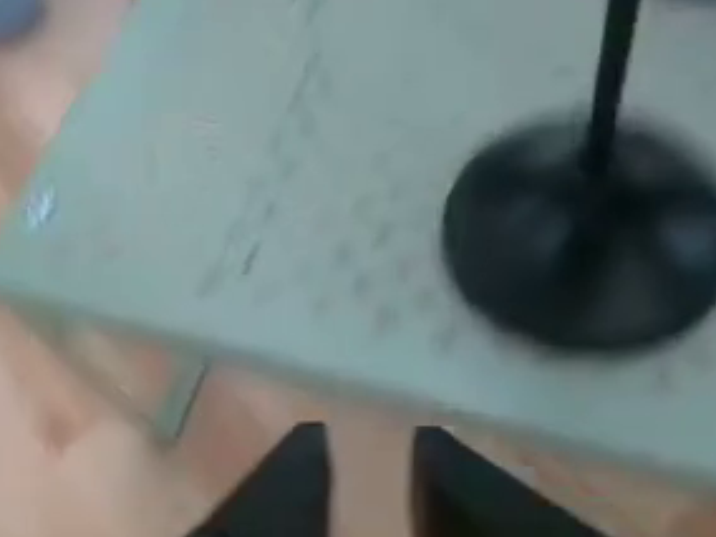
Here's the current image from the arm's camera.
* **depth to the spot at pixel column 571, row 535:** 74 millimetres
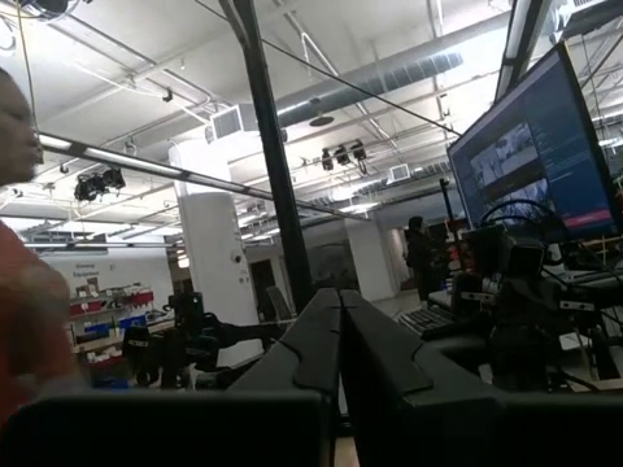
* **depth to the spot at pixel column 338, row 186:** 5626 millimetres
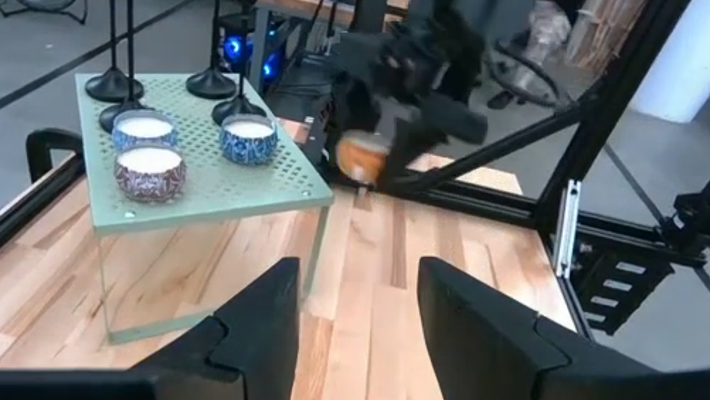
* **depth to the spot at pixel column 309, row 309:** 576 millimetres
